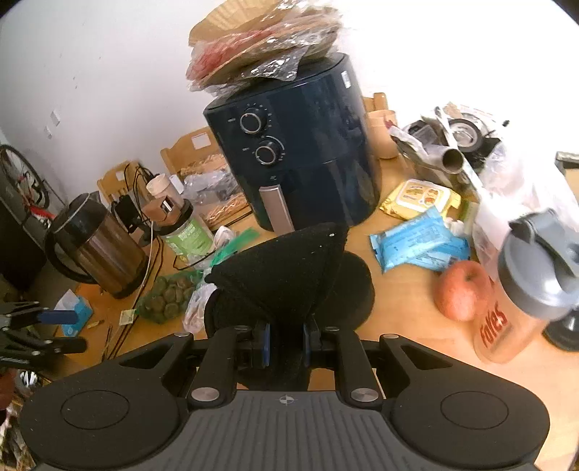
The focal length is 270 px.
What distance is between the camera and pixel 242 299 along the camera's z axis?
12.0 centimetres

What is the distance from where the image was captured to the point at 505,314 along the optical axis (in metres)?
0.17

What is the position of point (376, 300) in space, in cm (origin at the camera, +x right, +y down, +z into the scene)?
(12.7, 6.9, 35.9)

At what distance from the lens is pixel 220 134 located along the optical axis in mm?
382

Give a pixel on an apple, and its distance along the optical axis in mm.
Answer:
(459, 290), 264 mm

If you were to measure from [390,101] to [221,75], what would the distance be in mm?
458

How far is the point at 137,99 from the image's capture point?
77.1 centimetres

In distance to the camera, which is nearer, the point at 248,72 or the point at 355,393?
the point at 355,393

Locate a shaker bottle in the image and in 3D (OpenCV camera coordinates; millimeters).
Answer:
(516, 300), at (174, 37, 146)

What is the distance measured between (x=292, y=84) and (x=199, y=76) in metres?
0.12

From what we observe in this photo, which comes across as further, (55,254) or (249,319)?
(55,254)

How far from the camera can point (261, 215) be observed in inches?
19.20

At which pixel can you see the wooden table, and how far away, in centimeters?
(404, 319), 32.5 centimeters

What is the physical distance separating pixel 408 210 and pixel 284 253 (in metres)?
0.36

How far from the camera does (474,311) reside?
0.26 meters

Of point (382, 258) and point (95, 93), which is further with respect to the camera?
point (95, 93)

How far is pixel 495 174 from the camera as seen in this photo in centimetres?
28.6

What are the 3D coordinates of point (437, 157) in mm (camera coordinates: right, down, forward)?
(203, -126, 307)

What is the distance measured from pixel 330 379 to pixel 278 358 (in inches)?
8.87

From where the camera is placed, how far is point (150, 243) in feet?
2.29
